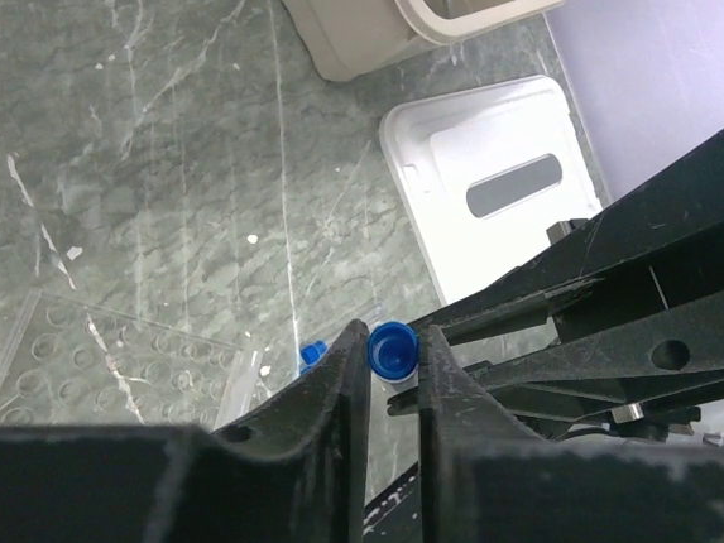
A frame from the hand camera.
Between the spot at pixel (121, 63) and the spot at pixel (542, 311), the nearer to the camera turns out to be the spot at pixel (542, 311).
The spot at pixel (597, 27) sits 0.672 m from the camera.
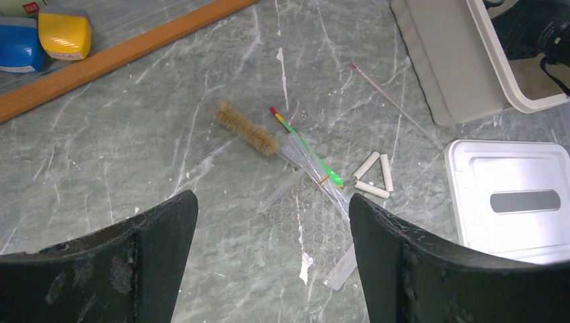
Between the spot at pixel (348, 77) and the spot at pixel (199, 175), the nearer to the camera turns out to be the spot at pixel (199, 175).
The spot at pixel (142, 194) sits 0.329 m from the camera.
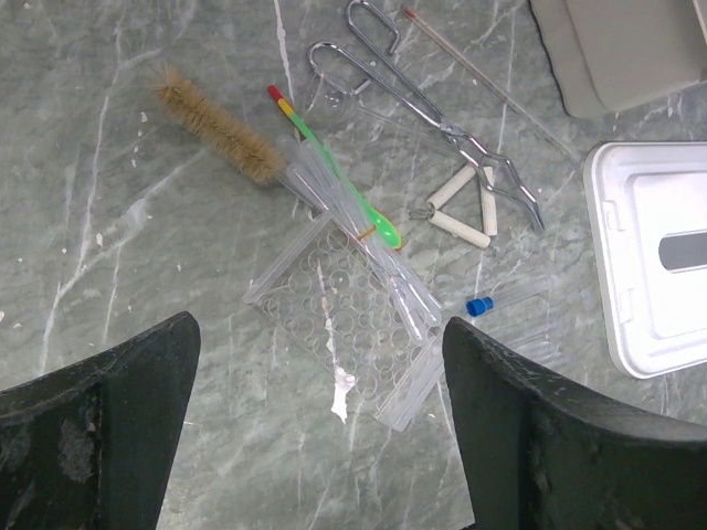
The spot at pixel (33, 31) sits 0.278 m from the camera.
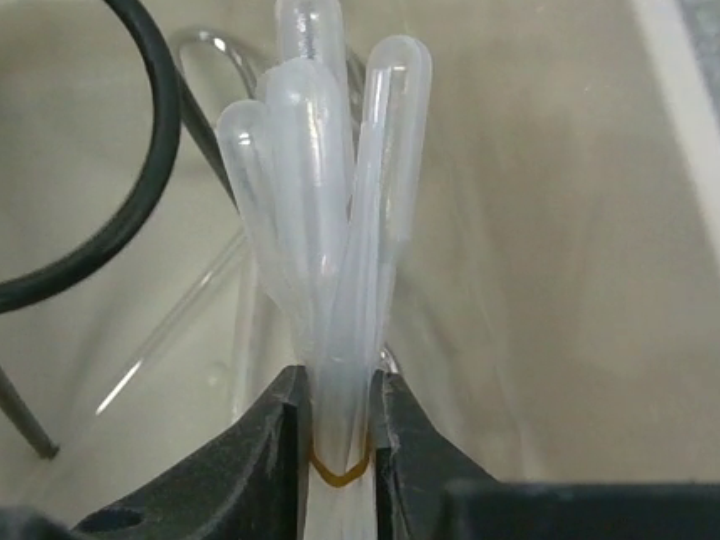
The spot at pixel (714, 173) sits 0.146 m from the camera.
